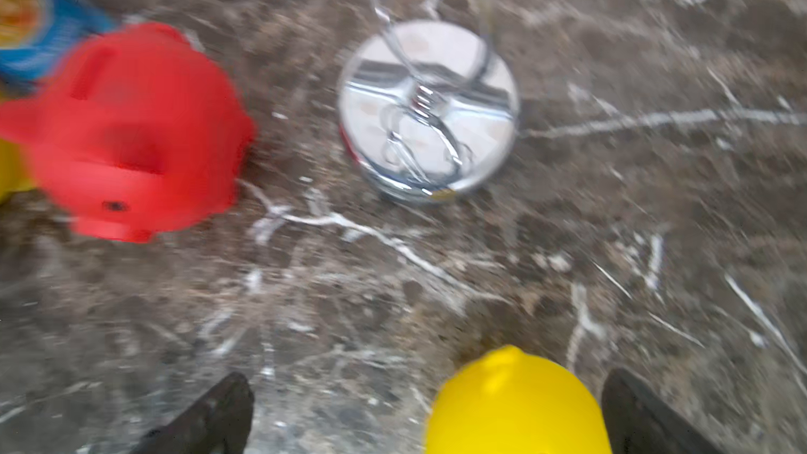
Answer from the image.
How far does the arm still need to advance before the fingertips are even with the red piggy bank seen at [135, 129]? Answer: 11.2 centimetres.
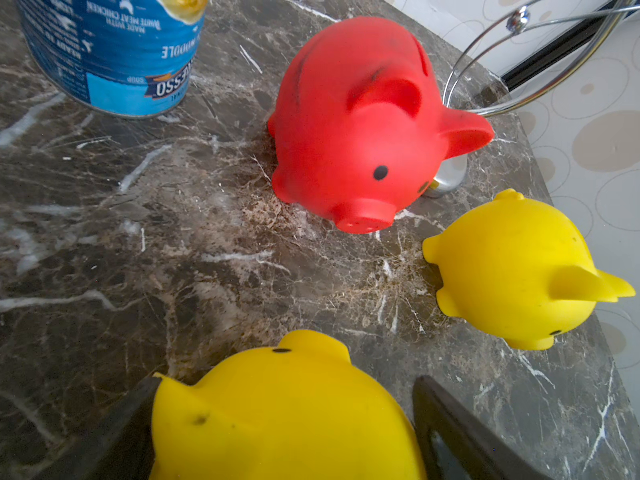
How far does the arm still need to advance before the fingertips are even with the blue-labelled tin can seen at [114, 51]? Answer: 8.2 centimetres.
